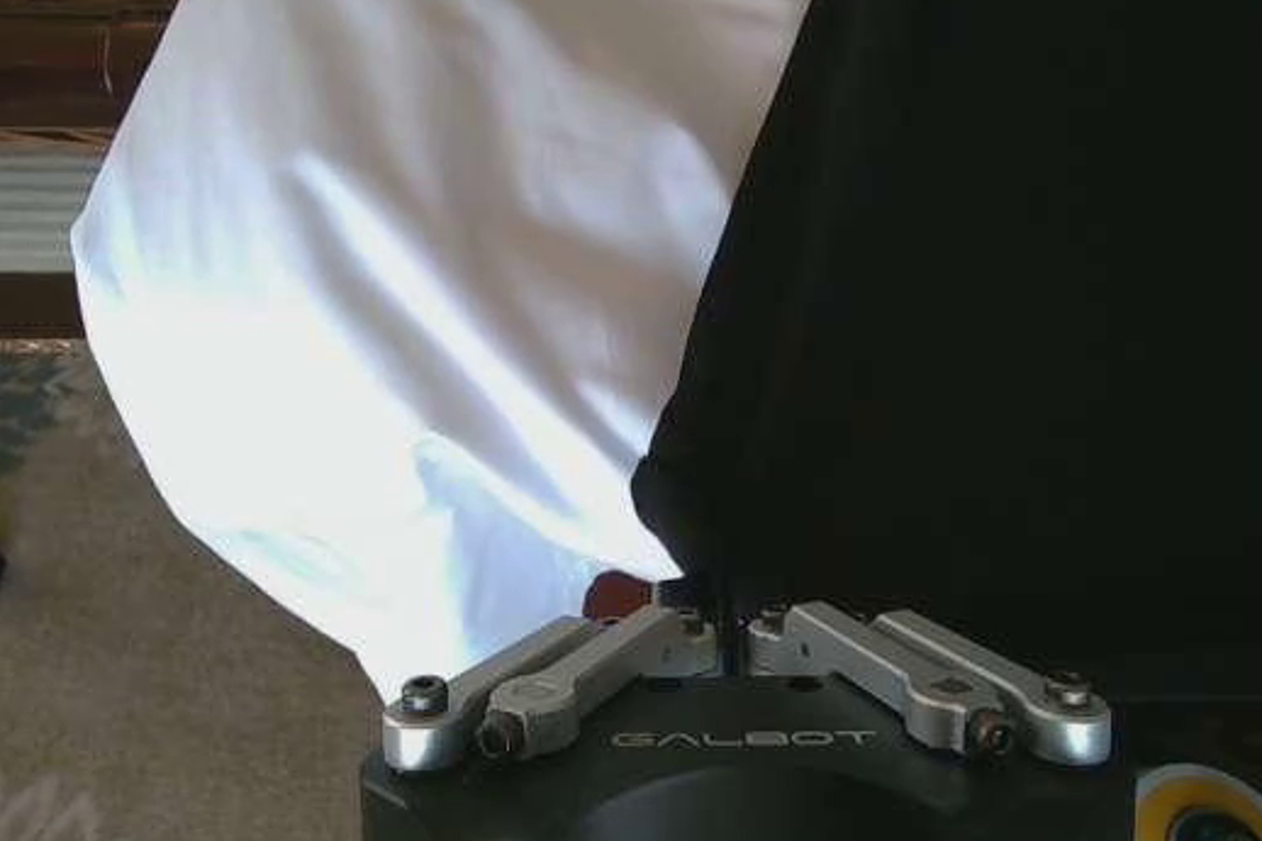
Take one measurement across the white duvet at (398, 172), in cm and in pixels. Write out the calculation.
True size ≈ 17.5 cm
Opposite edges: (138, 98), (707, 261)
Size in the image = √((707 - 138)² + (261 - 98)²) = 592 px
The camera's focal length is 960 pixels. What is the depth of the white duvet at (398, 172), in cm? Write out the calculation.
Depth = focal length · true size / size in the image = 960 · 17.5 / 592 = 28.4 cm
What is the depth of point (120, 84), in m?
0.362
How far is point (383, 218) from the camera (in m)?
0.265
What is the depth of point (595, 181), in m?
0.280
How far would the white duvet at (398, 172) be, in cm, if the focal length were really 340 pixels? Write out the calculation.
Depth = focal length · true size / size in the image = 340 · 17.5 / 592 = 10.1 cm
